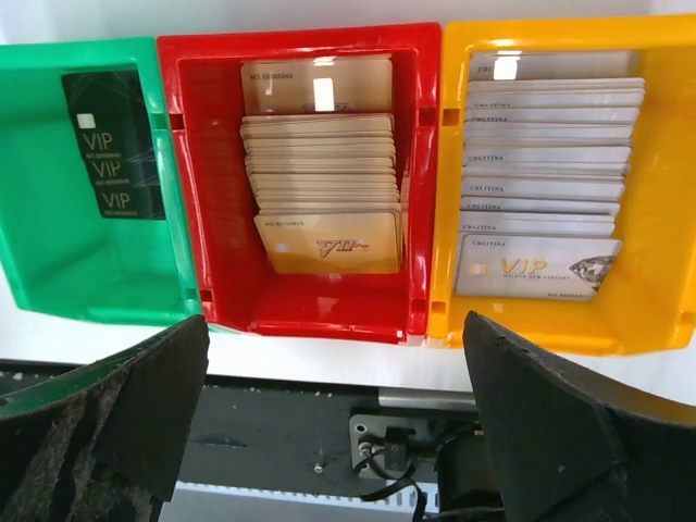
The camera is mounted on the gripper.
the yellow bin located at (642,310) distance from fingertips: 17 cm
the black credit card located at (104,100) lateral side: left
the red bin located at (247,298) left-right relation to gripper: left
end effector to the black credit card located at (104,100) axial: 17 cm
